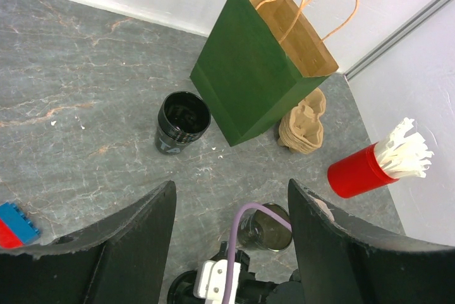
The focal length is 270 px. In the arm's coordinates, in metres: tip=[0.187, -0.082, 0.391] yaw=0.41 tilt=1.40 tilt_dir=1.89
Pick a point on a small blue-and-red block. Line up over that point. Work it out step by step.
Small blue-and-red block: pixel (6, 221)
Spot straight below the gripper: (131, 263)
Error right in the image ≈ -0.180 m
Error up in the image ≈ 0.043 m
Image right, in the arm's axes = (cos(yaw), sin(yaw)) = (cos(0.41), sin(0.41)) = (0.917, 0.399)
Image up, in the arm's axes = (-sin(yaw), cos(yaw)) = (-0.399, 0.917)
Move = error right × image right + error up × image up = -0.180 × (0.917, 0.399) + 0.043 × (-0.399, 0.917) = (-0.182, -0.032) m
Target = tip + move = (0.187, -0.082) + (-0.182, -0.032) = (0.005, -0.114) m
Distance to move = √((-0.182)² + (-0.032)²) = 0.185 m
Lined up to begin with (within 0.02 m)? 0.185 ≥ 0.02, so no
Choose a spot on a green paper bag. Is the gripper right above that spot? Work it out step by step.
Green paper bag: pixel (254, 75)
Spot straight below the gripper: (131, 263)
Error right in the image ≈ 0.145 m
Error up in the image ≈ 0.312 m
Image right, in the arm's axes = (cos(yaw), sin(yaw)) = (cos(0.41), sin(0.41)) = (0.917, 0.399)
Image up, in the arm's axes = (-sin(yaw), cos(yaw)) = (-0.399, 0.917)
Move = error right × image right + error up × image up = 0.145 × (0.917, 0.399) + 0.312 × (-0.399, 0.917) = (0.008, 0.344) m
Target = tip + move = (0.187, -0.082) + (0.008, 0.344) = (0.195, 0.262) m
Distance to move = √(0.008² + 0.344²) = 0.344 m
Lined up (within 0.02 m)? 0.344 ≥ 0.02, so no
